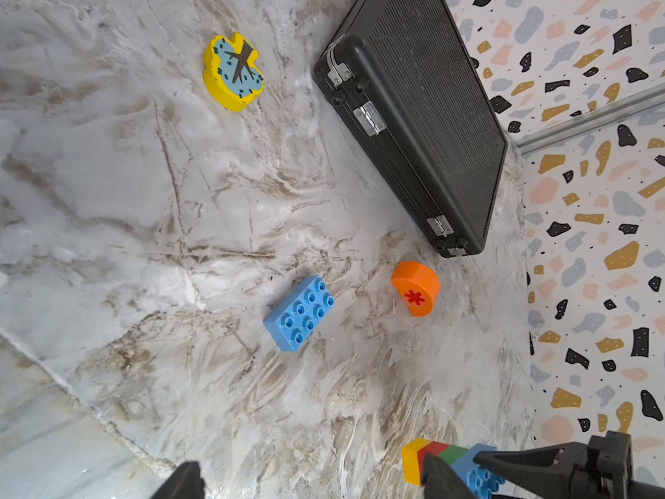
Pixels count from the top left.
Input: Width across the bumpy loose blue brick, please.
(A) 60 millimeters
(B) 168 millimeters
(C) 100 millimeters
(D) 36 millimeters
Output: D
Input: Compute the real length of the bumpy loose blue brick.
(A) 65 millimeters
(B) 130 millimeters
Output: A
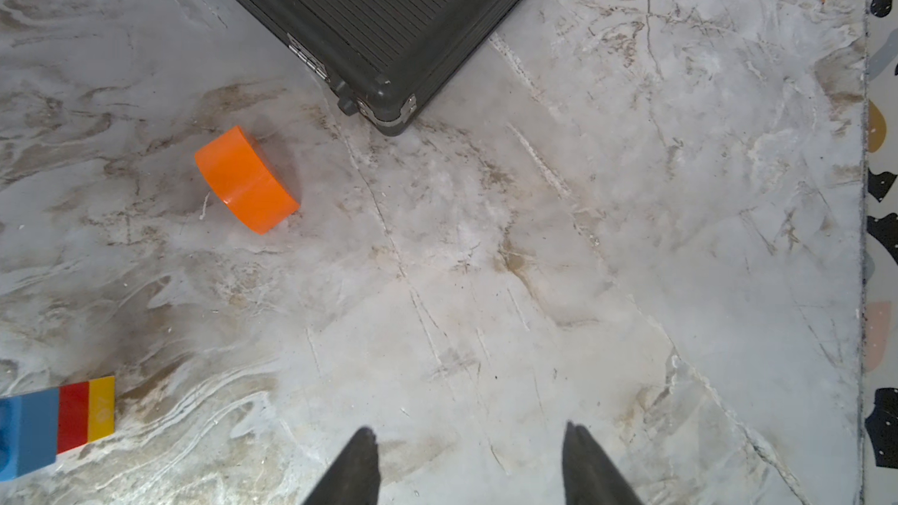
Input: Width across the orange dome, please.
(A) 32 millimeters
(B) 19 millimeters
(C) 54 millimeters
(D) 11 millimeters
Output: A
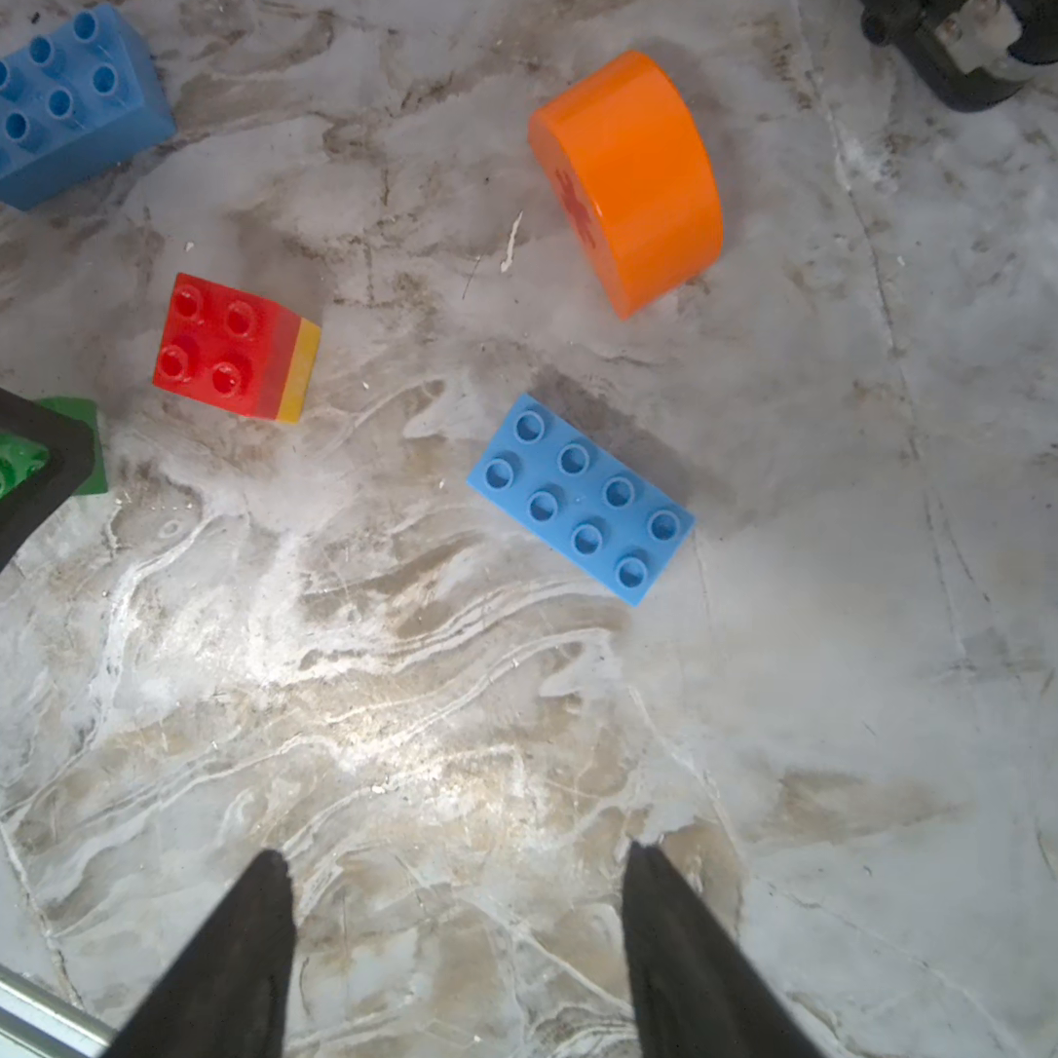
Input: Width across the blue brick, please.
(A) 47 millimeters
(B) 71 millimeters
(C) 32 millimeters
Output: C
